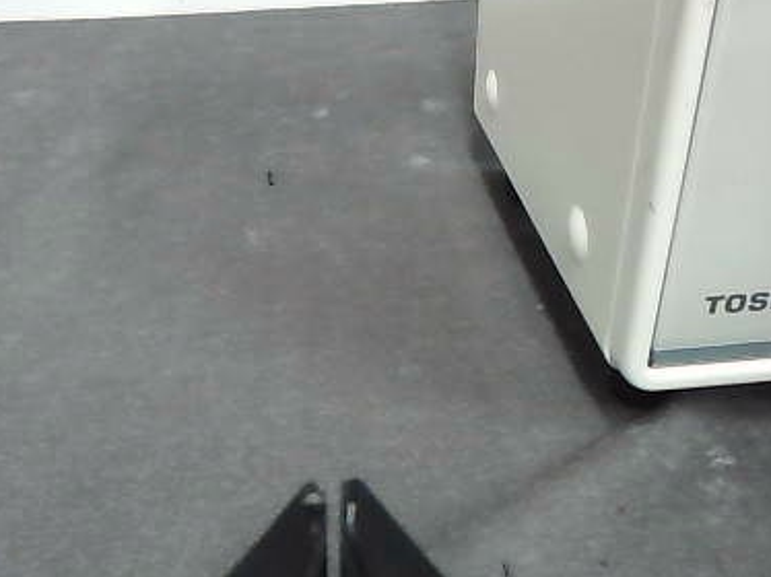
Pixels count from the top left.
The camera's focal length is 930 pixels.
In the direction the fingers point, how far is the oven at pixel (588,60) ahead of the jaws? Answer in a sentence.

To be level with the oven at pixel (588,60), the gripper must still advance 16.9 centimeters.

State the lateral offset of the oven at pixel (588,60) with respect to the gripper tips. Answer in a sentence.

Taken left-right from the claw, the oven at pixel (588,60) is located 7.5 centimeters right.

